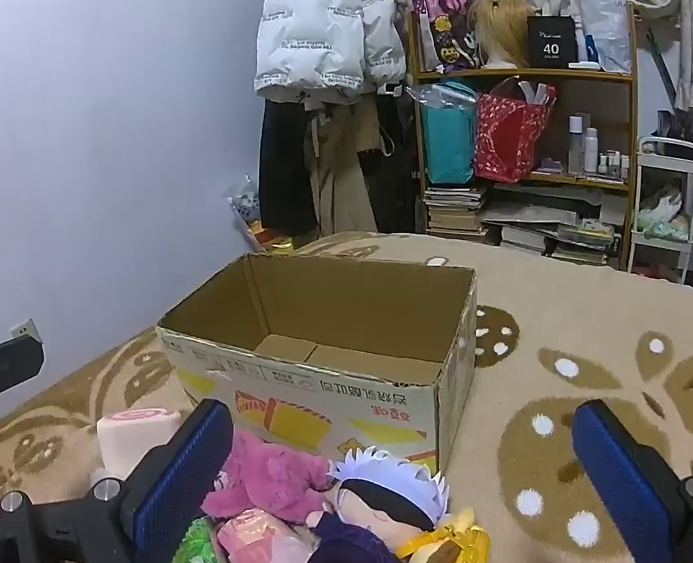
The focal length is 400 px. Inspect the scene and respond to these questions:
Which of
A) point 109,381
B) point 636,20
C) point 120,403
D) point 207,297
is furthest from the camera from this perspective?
point 636,20

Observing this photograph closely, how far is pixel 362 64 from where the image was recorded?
3.208ft

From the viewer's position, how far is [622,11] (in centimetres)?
71.3

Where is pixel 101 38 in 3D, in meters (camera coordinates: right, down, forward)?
(-0.782, -0.729, 0.893)

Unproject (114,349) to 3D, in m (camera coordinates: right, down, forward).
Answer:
(-0.349, 0.098, 0.520)

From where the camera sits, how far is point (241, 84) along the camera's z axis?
1.303 meters

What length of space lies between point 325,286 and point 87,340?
3.600 feet

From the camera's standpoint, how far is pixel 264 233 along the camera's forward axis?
1.372 m

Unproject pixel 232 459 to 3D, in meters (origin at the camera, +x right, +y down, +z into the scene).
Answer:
(-0.083, 0.123, 0.254)

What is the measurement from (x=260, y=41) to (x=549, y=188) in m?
0.956

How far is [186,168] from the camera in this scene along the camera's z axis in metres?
1.246

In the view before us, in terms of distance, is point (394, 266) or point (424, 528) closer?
point (424, 528)

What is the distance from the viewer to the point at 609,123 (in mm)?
1031

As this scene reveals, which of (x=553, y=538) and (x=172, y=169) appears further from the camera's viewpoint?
(x=172, y=169)

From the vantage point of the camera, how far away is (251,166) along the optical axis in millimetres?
1424

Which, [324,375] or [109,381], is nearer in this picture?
[324,375]

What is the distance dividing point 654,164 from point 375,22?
87.9 centimetres

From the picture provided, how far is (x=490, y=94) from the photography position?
1.012 metres

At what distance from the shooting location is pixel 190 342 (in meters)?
0.293

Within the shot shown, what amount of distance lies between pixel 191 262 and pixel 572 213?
128.2 centimetres

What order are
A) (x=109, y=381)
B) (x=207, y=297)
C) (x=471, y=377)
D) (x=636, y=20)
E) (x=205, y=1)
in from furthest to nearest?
1. (x=205, y=1)
2. (x=636, y=20)
3. (x=109, y=381)
4. (x=207, y=297)
5. (x=471, y=377)

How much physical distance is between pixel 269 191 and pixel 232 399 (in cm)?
106.8

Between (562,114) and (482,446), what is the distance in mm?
1189
